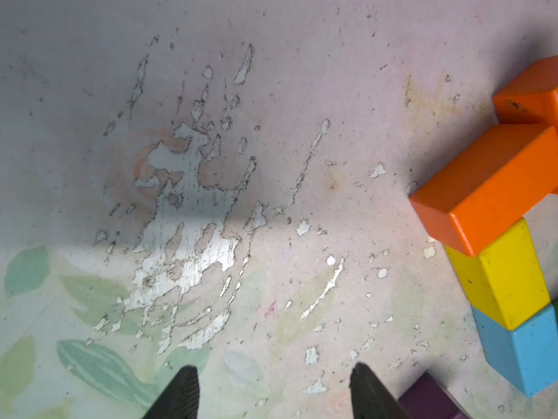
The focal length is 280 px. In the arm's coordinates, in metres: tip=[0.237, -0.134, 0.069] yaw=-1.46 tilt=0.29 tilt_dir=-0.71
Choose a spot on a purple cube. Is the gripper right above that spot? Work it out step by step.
Purple cube: at (431, 406)
Where the gripper would land: (254, 275)
Offset right in the image ≈ 0.107 m
Offset up in the image ≈ -0.088 m
Image right, in the arm's axes = (cos(yaw), sin(yaw)) = (cos(-1.46), sin(-1.46)) = (0.111, -0.994)
Image up, in the arm's axes = (-sin(yaw), cos(yaw)) = (0.994, 0.111)
Move = offset right × image right + offset up × image up = 0.107 × (0.111, -0.994) + (-0.088) × (0.994, 0.111) = (-0.076, -0.116) m
New position = tip + move = (0.237, -0.134) + (-0.076, -0.116) = (0.161, -0.250) m
Length of the move = √((-0.076)² + (-0.116)²) = 0.139 m
Lined up (within 0.02 m)? 0.139 ≥ 0.02, so no
